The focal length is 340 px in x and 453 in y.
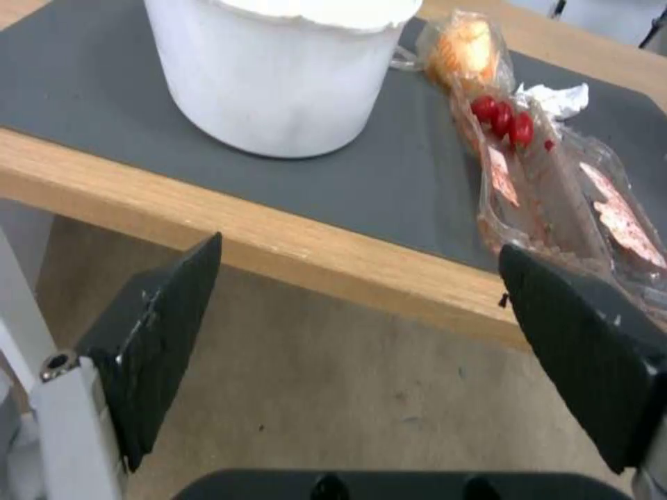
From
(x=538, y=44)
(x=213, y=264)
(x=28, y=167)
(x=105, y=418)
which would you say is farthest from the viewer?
(x=538, y=44)

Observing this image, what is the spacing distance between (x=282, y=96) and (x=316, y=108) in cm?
2.5

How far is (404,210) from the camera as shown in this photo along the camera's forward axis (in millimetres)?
263

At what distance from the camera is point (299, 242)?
226 millimetres

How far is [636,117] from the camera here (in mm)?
486

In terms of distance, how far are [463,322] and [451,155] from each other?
137 mm

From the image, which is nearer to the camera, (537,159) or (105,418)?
(105,418)

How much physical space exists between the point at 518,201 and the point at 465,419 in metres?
0.847

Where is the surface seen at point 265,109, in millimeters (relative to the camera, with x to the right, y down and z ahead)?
(-46, -72, 229)

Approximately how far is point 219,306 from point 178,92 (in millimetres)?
848

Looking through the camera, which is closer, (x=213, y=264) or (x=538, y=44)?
(x=213, y=264)

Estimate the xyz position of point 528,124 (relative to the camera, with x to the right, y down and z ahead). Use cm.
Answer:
(19.3, -9.4, 33.1)

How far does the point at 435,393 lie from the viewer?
101.7cm

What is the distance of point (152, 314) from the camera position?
7.9 centimetres

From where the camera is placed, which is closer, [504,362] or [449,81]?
[449,81]

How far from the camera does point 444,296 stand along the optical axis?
226 millimetres

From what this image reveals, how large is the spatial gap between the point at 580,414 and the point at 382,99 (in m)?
0.301

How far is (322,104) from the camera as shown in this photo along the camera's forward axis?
0.766 feet

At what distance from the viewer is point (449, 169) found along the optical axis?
306 mm

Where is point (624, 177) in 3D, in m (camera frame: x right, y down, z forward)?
(0.308, -0.059, 0.354)

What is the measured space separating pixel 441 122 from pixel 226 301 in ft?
2.822

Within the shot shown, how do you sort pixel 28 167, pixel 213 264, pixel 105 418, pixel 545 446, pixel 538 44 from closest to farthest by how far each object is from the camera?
pixel 105 418
pixel 213 264
pixel 28 167
pixel 538 44
pixel 545 446

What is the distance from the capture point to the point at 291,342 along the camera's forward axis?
1019mm
